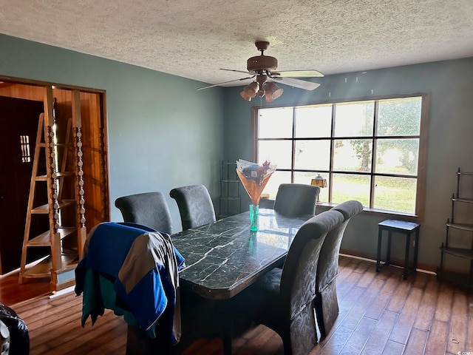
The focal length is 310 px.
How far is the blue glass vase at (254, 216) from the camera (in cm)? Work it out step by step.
Edges: (253, 205), (253, 231)
Physical size ≈ 23.5 cm
Size in pixels = 231 − 205 = 26 px
Distance from the camera = focal length × physical size ÷ size in pixels = 310 × 23.5 ÷ 26 = 280.2 cm
